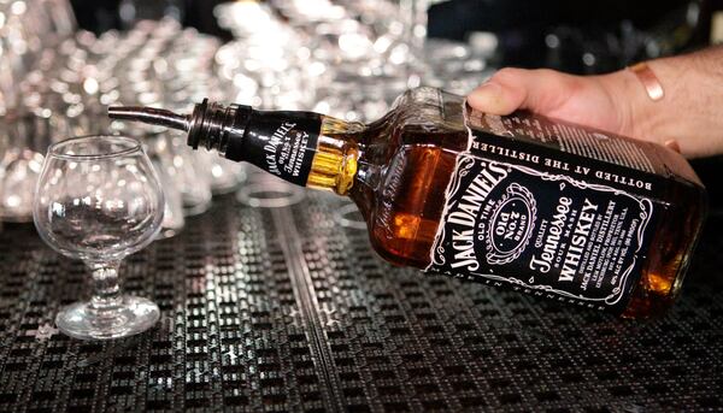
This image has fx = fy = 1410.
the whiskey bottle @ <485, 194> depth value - 69.4cm.
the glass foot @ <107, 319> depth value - 74.4cm.
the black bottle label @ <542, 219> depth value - 69.8cm.
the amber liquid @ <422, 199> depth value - 70.2cm.
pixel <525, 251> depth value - 70.3cm.
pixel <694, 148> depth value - 88.4cm.
